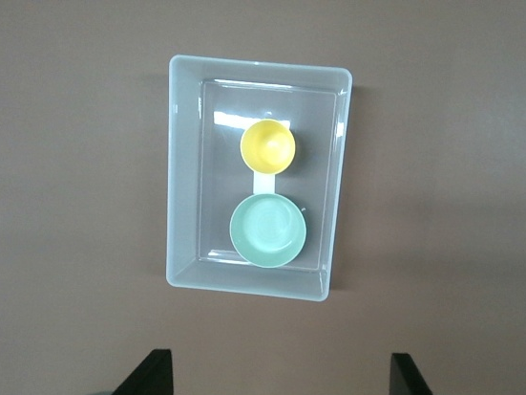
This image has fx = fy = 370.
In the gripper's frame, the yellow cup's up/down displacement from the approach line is 6.4 in up.
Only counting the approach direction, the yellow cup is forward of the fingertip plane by 16.1 in.
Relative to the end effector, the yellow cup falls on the left.
